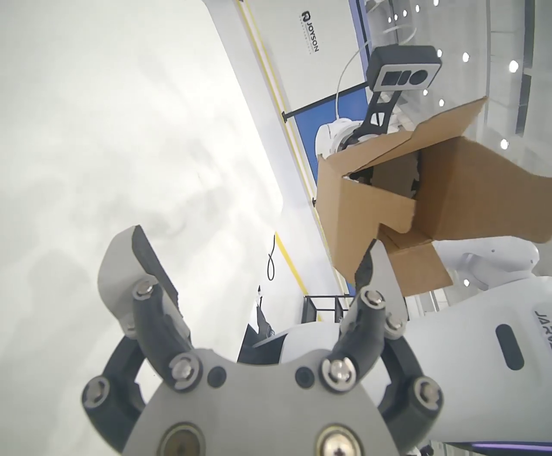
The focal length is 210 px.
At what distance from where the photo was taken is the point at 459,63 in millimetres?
3604

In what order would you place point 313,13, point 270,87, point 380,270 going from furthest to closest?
point 270,87
point 313,13
point 380,270

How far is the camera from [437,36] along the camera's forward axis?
147.33 inches

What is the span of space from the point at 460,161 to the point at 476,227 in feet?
0.147

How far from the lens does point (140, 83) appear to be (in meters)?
0.284

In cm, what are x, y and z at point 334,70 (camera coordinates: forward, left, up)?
(232.0, -83.3, 188.1)

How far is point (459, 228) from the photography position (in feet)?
0.446

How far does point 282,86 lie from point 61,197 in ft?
10.085

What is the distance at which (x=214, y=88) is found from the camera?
452 millimetres

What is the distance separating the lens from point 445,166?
0.449 feet

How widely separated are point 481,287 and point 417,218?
1.620 feet

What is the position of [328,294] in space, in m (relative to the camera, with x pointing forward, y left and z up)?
(3.392, -1.072, -1.033)

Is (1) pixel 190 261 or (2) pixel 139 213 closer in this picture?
(2) pixel 139 213

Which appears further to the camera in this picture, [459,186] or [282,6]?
[282,6]

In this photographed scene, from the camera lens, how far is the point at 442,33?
142.67 inches

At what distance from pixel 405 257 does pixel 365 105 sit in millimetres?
3007

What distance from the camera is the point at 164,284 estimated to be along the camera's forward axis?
8.9 cm

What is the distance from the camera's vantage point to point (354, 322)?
7.5 centimetres

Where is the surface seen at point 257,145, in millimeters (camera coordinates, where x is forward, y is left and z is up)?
(623, 18, 261)

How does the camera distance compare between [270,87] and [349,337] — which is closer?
[349,337]

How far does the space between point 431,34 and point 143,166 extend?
6.495m

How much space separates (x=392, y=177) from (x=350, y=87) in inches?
115.59

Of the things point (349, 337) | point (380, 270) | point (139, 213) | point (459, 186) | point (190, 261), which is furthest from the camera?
point (190, 261)
